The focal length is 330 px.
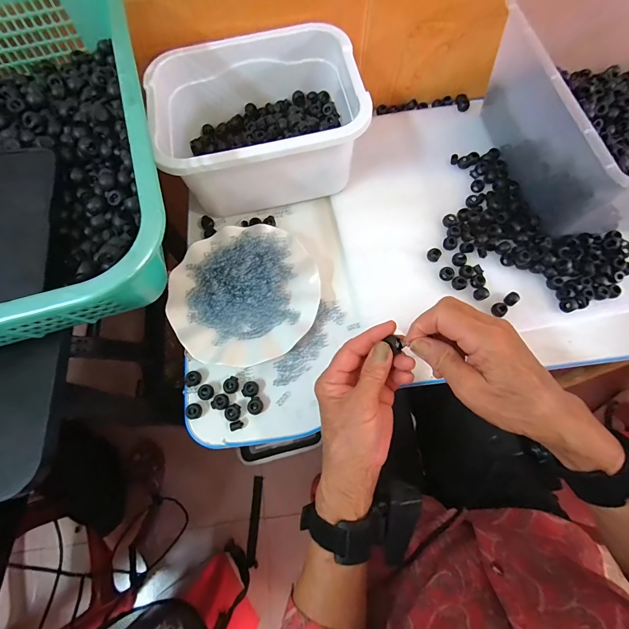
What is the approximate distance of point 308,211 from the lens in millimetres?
479

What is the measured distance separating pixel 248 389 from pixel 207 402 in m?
0.051

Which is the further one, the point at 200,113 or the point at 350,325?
the point at 200,113

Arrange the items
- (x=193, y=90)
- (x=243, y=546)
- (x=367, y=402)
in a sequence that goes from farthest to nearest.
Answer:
(x=243, y=546) → (x=193, y=90) → (x=367, y=402)

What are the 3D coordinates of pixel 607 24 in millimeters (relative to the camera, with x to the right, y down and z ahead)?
(440, -436, 496)

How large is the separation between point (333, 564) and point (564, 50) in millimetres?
813

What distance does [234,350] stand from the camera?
39.1 cm

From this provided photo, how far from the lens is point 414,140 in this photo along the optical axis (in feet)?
1.696

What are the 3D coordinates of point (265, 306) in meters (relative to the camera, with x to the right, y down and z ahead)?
(-0.060, -0.010, 0.408)

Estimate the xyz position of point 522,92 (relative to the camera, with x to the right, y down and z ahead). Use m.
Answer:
(0.257, -0.273, 0.407)

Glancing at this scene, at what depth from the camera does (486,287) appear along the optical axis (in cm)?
41.3

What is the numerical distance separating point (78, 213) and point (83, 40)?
0.231 metres

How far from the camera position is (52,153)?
309mm

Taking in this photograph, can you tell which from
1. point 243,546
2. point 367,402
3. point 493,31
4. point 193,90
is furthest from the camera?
point 243,546

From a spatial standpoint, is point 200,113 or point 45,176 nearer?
point 45,176

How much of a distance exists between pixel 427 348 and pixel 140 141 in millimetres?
287

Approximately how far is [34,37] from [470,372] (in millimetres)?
576

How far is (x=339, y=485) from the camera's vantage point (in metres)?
0.281

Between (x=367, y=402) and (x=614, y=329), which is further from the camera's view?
(x=614, y=329)

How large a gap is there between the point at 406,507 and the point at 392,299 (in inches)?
9.09

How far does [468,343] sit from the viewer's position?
0.250 metres

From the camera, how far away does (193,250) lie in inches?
16.82

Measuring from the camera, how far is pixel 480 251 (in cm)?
43.3
